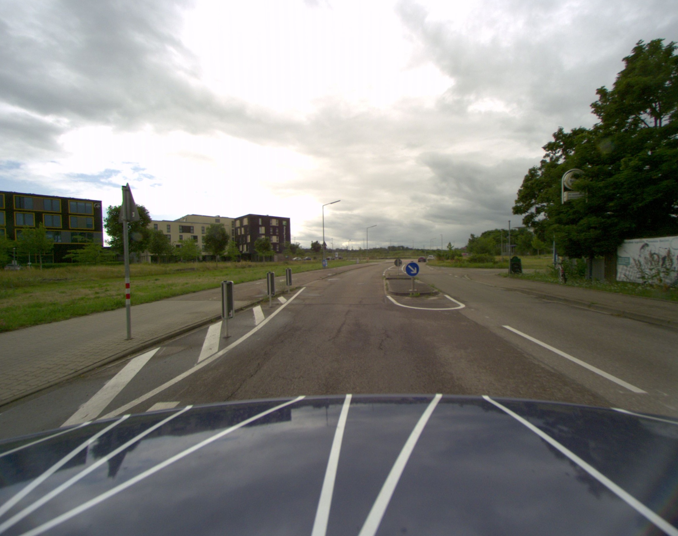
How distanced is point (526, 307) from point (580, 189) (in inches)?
243

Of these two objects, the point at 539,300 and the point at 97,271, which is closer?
the point at 539,300

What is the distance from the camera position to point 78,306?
9.85m

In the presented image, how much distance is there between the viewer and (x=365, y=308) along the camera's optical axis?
28.8ft

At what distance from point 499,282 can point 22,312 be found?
20573 mm

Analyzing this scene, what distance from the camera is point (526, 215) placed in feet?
71.3

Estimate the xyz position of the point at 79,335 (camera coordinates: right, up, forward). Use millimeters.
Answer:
(-5714, -1486, 6179)

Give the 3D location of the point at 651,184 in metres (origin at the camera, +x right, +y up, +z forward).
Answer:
(11.04, 2.95, 8.83)

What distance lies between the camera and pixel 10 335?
619 cm

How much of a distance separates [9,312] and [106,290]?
261 inches

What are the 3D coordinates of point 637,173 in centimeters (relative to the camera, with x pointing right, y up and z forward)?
(1158, 366, 973)

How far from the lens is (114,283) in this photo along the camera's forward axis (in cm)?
1972

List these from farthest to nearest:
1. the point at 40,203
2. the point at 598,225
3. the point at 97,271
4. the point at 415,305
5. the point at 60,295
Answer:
the point at 40,203 → the point at 97,271 → the point at 60,295 → the point at 598,225 → the point at 415,305

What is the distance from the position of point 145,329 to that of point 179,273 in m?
26.5

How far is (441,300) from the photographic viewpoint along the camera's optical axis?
32.1ft

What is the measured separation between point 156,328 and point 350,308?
5329 mm

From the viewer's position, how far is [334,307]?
9126mm

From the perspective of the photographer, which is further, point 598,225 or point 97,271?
point 97,271

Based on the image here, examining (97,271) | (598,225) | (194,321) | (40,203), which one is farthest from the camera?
(40,203)

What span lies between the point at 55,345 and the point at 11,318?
11.6 feet

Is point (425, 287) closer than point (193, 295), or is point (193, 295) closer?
point (193, 295)

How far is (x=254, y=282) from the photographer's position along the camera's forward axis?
58.2 feet

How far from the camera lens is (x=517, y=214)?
71.5 ft
